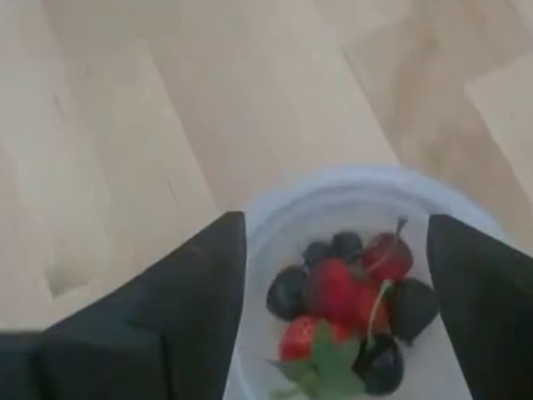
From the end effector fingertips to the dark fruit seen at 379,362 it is 112 mm.
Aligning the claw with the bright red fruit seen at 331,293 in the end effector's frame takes 3 mm to the right and 67 mm down.
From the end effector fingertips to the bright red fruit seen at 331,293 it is 98 mm.
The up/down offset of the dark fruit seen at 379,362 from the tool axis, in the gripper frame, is 92 mm down.
